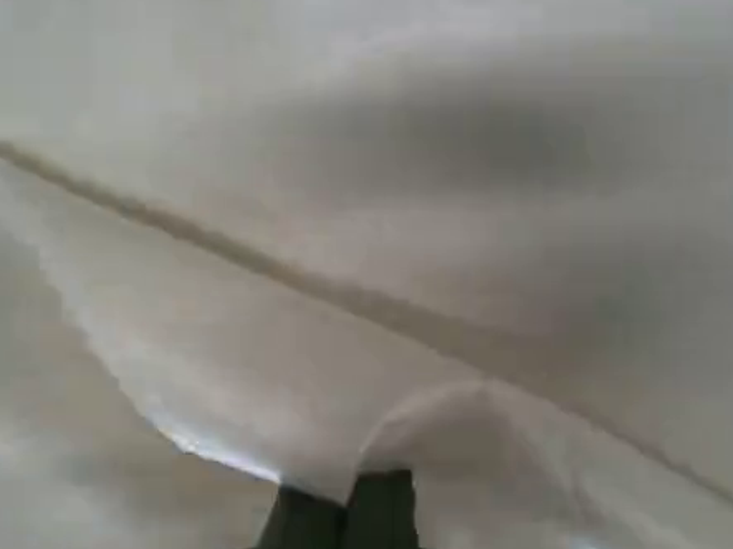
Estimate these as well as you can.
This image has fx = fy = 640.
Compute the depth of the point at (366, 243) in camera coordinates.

Its depth is about 17.7 centimeters.

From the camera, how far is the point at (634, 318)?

The camera is 17.5 centimeters from the point at (634, 318).

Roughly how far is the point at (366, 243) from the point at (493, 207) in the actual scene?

Best guess: 3.6 centimeters.

